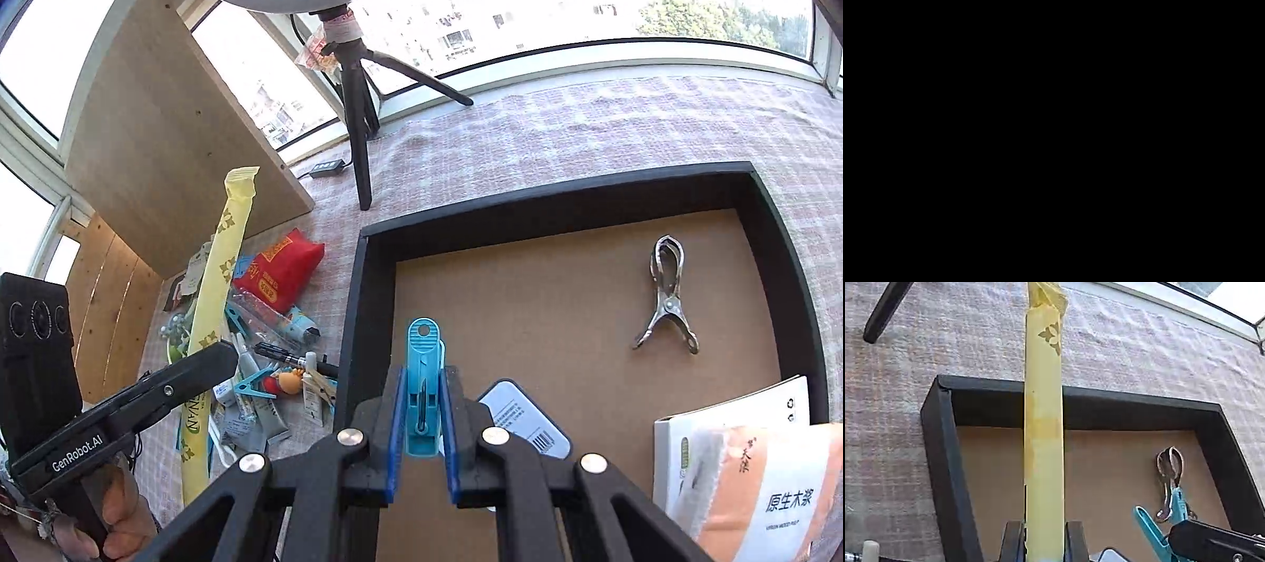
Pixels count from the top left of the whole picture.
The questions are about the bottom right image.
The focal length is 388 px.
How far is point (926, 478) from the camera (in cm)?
26.5
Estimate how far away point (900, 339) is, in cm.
31.2
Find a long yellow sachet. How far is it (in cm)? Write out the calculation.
Location: (1044, 446)
Edge pixels: (1025, 541), (1064, 541)
Size in the image = 1064 - 1025 = 39 px
Physical size ≈ 1.1 cm
Depth = focal length * physical size / size in the image = 388 * 1.1 / 39 = 10.9 cm
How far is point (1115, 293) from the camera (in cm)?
55.6
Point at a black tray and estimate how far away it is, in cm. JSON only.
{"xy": [950, 489], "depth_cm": 22.6}
